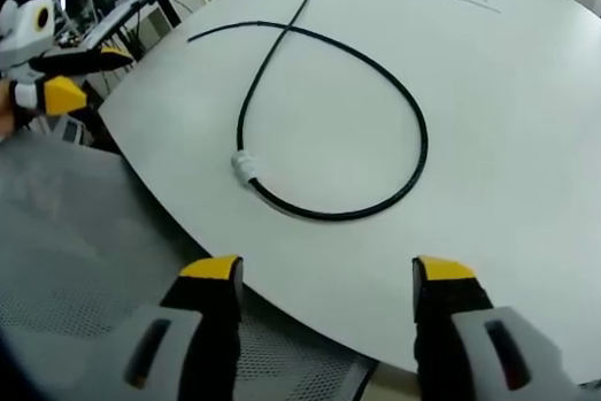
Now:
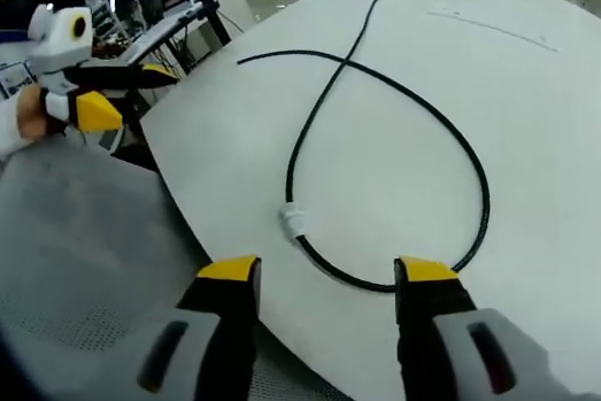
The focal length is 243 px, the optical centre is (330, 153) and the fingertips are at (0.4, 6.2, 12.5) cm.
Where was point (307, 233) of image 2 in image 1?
[259, 175]
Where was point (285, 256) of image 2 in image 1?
[241, 202]
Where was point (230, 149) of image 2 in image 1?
[182, 123]
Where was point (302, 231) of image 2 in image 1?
[254, 174]
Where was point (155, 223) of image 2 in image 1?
[125, 205]
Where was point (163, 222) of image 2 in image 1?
[133, 203]
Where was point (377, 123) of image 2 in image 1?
[319, 77]
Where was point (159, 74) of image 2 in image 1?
[116, 55]
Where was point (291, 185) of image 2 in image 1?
[241, 137]
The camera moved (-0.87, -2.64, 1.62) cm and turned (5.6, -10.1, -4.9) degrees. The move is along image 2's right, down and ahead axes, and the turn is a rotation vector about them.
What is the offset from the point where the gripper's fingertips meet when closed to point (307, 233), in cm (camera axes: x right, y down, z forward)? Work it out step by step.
Same point in image 1: (259, 175)
Lens distortion: too large to triangulate
Depth by eye ≈ 20.6 cm
Right of the camera ≈ -2.0 cm
Down from the camera ≈ 7.1 cm
Offset = (right, down, depth) - fingertips = (-2.0, 7.1, 20.6) - (0.4, 6.2, 12.5) = (-2.4, 0.9, 8.1) cm
Would the fingertips close on that exact spot? no
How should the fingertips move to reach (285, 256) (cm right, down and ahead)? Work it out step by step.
Same point in image 1: (241, 202)
Lens distortion: too large to triangulate
Depth by eye ≈ 19.6 cm
Right of the camera ≈ -3.9 cm
Down from the camera ≈ 9.0 cm
Offset = (right, down, depth) - fingertips = (-3.9, 9.0, 19.6) - (0.4, 6.2, 12.5) = (-4.3, 2.8, 7.1) cm
Would the fingertips close on that exact spot? no
